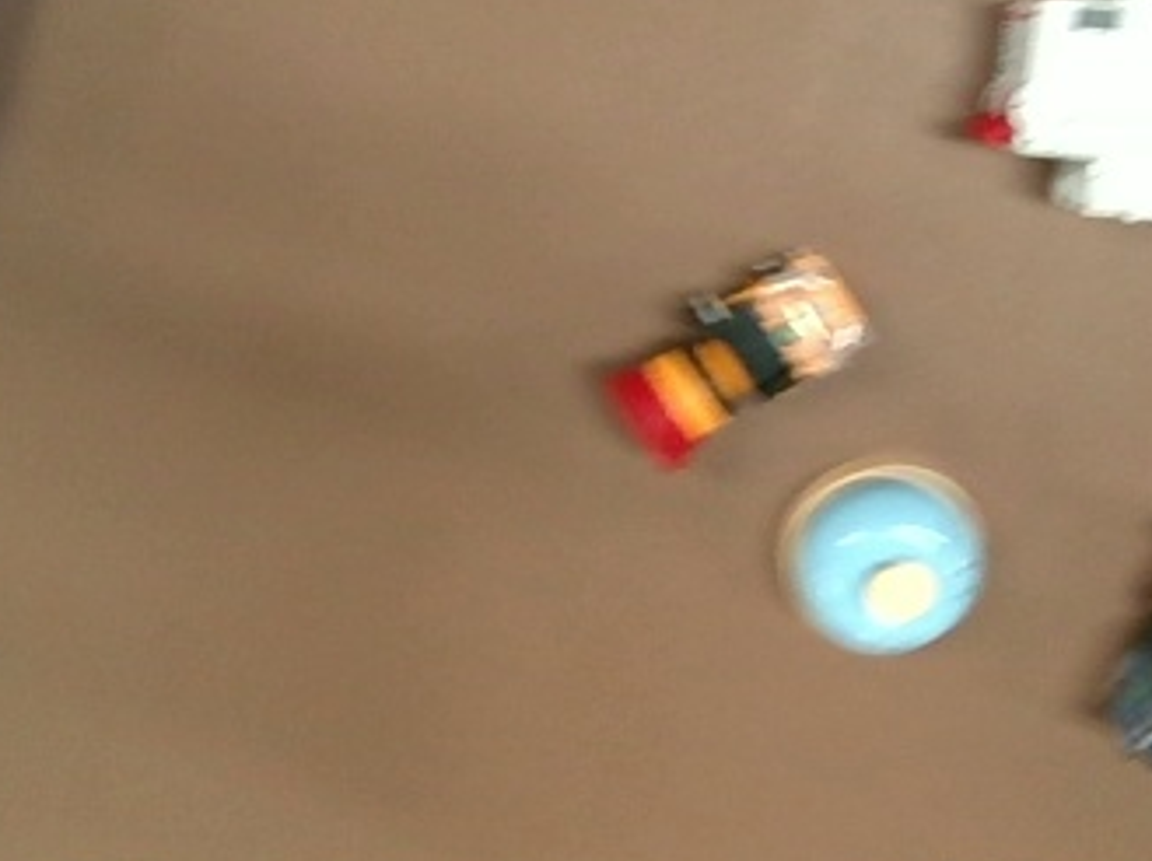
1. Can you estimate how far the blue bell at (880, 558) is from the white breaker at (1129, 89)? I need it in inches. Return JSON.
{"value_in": 6.2}
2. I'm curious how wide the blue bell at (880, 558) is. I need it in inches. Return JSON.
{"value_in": 2.6}
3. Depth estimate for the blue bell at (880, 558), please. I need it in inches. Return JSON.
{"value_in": 16.8}
